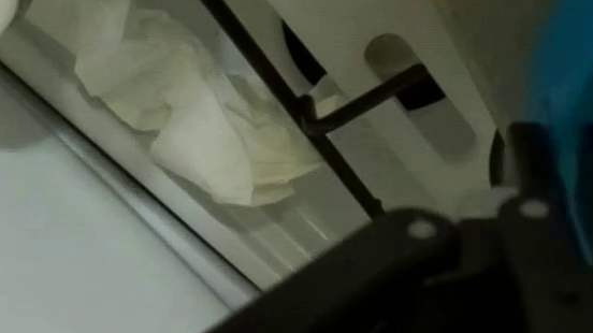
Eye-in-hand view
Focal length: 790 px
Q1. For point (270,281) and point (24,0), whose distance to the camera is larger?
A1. point (270,281)

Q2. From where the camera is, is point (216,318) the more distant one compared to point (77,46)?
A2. yes

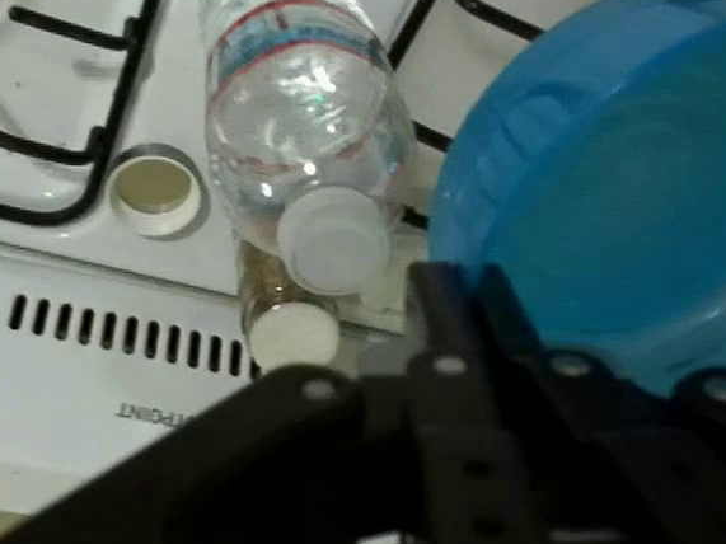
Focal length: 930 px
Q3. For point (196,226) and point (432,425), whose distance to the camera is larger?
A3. point (196,226)

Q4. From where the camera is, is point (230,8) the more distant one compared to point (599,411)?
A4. yes

